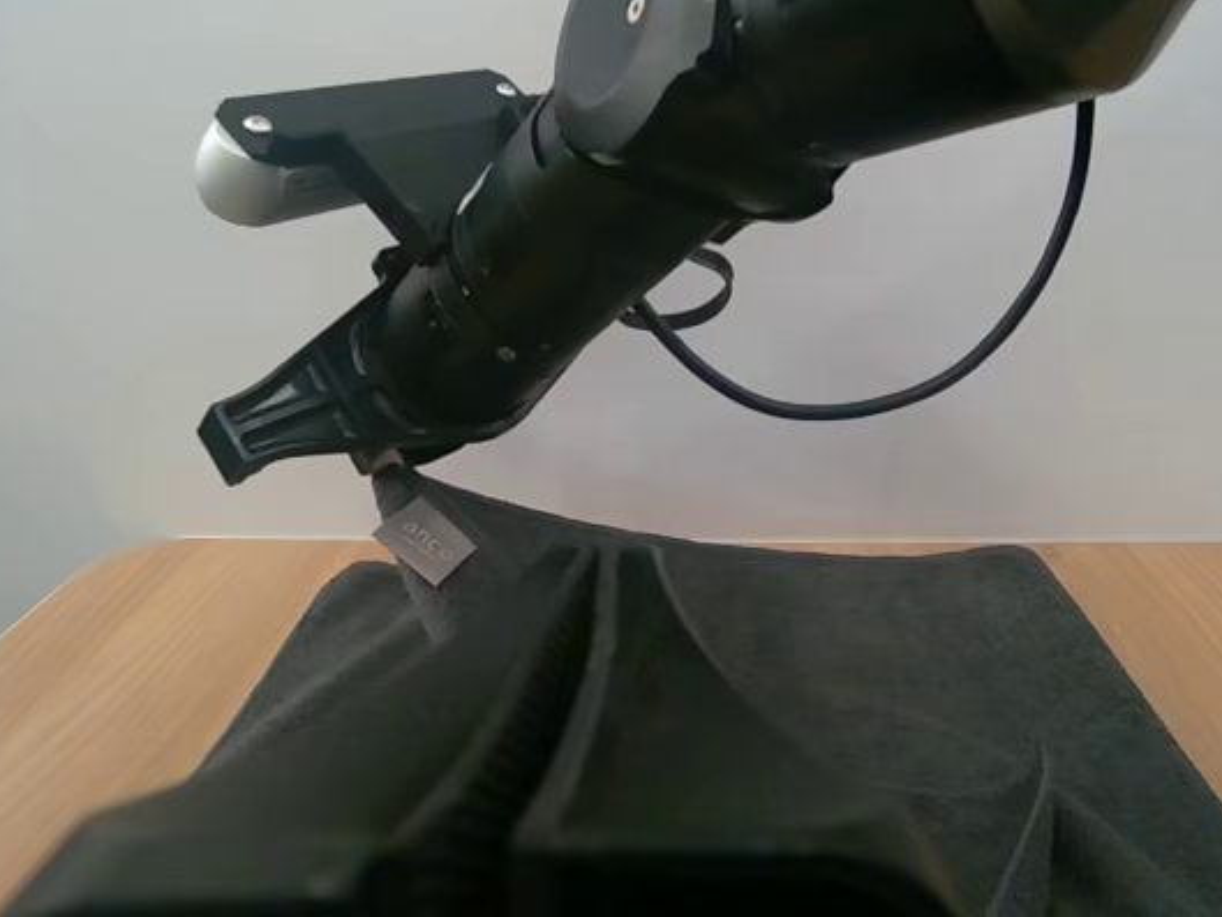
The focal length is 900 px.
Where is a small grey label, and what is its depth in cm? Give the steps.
Pixel: (419, 534)
Edge pixels: (405, 562), (446, 518)
Apparent size = sqrt((446 - 405)^2 + (562 - 518)^2) = 60 px
Physical size: about 2.1 cm
Distance = focal length * physical size / apparent size = 900 * 2.1 / 60 = 31.5 cm
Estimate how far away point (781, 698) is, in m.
0.398
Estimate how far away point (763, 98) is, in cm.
18.4
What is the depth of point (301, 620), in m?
0.448
